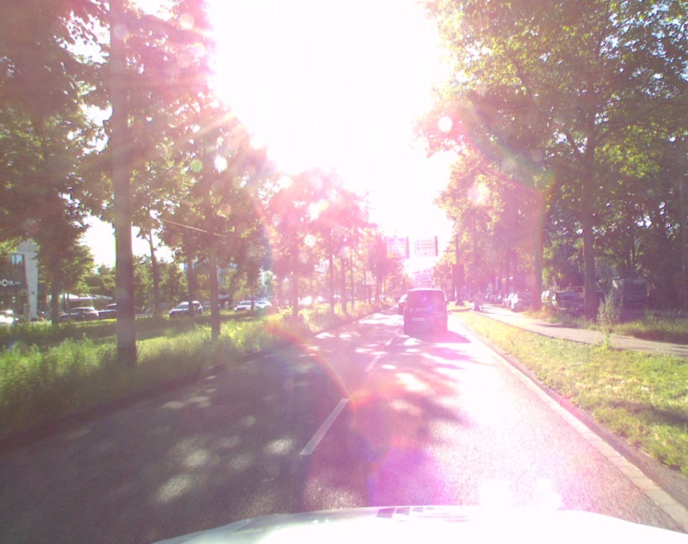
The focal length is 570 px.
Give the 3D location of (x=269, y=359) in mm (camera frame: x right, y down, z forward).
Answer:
(-1755, 2167, 14546)

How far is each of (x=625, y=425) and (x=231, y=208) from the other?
823 inches

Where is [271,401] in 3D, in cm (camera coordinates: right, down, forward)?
(-102, 190, 864)

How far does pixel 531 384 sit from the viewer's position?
9196 millimetres

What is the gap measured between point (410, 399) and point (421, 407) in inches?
27.4

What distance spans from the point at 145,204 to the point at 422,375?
28863 mm

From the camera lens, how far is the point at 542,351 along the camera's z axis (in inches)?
474

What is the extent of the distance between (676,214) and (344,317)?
28.4 m

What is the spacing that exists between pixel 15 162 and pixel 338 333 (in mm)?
14355

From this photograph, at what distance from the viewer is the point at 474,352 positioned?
14.7m

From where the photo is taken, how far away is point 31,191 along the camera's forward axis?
24228mm

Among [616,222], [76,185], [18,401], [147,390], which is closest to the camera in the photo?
[18,401]

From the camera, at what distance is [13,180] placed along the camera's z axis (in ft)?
87.0

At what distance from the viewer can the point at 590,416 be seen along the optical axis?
6.22 meters

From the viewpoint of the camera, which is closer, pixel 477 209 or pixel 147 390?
pixel 147 390

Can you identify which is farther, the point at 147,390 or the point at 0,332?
the point at 0,332

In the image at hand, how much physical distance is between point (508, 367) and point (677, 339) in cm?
498

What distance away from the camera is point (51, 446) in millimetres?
6532

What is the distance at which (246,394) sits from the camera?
920 cm

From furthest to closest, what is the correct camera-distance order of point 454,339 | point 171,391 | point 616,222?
point 616,222 → point 454,339 → point 171,391

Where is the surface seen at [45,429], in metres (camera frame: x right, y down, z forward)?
(-3.26, 1.74, 6.81)

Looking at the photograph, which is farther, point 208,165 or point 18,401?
point 208,165

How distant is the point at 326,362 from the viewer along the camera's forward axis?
13321mm
